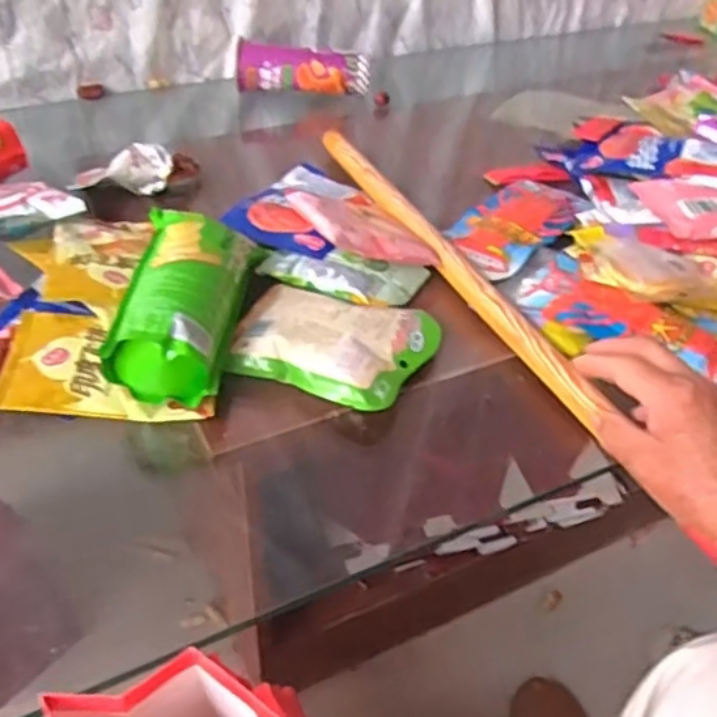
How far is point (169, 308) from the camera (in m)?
0.552
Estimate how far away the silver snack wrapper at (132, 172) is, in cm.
76.2
